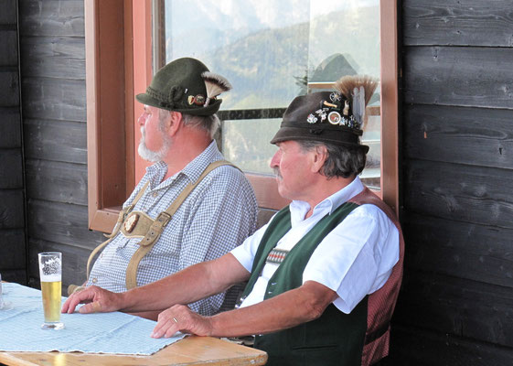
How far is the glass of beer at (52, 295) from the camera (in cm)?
375.2
